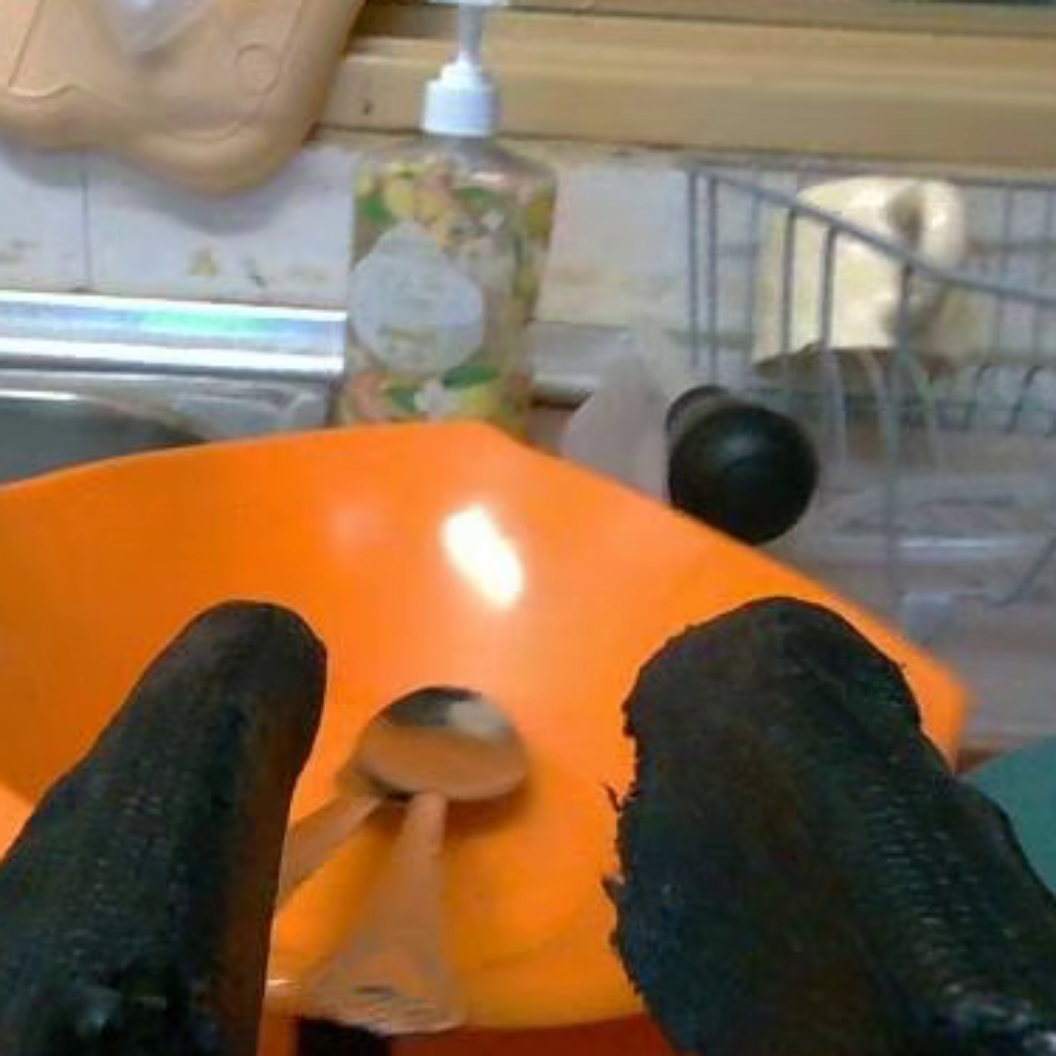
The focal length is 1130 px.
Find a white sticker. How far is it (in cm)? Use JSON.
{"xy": [412, 305], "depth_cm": 45.2}
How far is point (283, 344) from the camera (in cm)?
55.9
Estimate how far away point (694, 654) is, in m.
0.094
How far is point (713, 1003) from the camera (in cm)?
7.8
